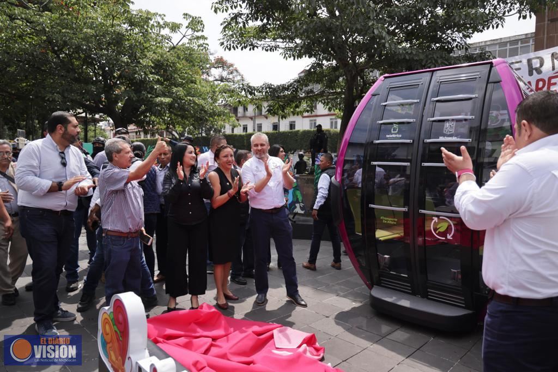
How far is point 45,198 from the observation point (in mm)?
3719

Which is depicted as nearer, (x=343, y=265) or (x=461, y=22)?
(x=343, y=265)

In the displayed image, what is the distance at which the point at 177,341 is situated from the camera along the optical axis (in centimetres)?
341

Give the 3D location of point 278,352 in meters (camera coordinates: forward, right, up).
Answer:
(3.28, 0.00, -1.40)

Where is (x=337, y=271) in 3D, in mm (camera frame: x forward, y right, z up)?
(6152, 927, -1358)

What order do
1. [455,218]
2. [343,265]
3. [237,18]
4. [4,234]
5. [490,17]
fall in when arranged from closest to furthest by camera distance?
[455,218], [4,234], [343,265], [490,17], [237,18]

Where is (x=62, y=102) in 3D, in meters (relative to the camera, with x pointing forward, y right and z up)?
(14.39, -8.00, 3.10)

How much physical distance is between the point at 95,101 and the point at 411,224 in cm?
1565

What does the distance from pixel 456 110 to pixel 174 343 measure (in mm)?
3342

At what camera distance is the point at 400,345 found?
370cm

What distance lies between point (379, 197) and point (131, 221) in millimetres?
2568

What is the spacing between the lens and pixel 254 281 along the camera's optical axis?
205 inches

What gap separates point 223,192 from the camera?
4.50m

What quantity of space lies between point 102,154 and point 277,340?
13.3ft

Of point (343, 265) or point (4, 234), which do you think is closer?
point (4, 234)

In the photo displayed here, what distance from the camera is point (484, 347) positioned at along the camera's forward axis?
204 centimetres

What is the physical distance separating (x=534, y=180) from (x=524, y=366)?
0.91m

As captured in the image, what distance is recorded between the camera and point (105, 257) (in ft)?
12.9

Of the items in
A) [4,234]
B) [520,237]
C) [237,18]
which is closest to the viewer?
[520,237]

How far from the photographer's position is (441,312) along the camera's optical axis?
372 centimetres

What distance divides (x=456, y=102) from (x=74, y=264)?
5.02 metres

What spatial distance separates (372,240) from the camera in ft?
13.9

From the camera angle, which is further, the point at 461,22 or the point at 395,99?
the point at 461,22
